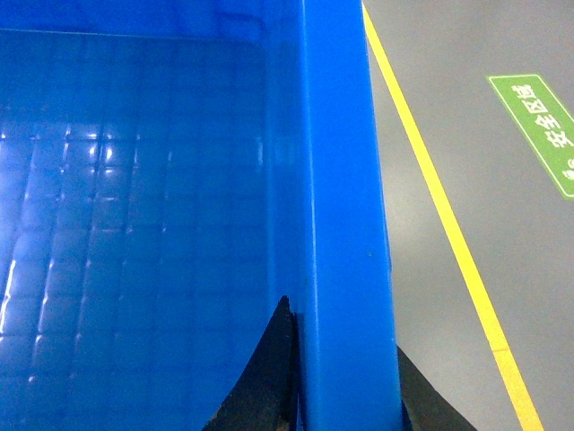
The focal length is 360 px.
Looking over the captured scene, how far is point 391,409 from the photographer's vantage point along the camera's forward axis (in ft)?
0.20

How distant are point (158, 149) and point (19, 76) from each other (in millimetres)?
116

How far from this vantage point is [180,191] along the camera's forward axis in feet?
0.77

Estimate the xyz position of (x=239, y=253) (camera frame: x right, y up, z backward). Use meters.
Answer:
(-0.035, -0.020, -0.233)

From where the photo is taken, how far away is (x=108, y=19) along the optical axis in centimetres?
27.3

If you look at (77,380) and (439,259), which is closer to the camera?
(77,380)

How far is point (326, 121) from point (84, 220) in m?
0.21

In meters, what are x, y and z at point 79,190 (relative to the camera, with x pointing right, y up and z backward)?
(-0.139, 0.021, -0.231)

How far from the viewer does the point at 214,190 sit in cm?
23.6

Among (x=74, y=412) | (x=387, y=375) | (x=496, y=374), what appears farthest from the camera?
(x=496, y=374)

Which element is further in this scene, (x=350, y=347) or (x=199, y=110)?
(x=199, y=110)

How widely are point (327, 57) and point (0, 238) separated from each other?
0.24 m

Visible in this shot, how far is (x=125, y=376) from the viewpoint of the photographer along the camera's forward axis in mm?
202

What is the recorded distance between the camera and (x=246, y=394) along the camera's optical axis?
62 mm

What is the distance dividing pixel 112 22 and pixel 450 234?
4.203 feet

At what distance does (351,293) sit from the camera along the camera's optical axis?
0.07 m

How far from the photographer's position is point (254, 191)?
241mm

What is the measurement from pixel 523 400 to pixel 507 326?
219 mm

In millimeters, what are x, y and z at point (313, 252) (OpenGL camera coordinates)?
(4, -6, -68)

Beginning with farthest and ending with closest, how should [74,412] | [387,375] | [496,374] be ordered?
[496,374]
[74,412]
[387,375]

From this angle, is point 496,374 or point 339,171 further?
point 496,374

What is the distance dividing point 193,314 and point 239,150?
0.365 ft

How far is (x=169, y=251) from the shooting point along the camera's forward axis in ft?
0.73
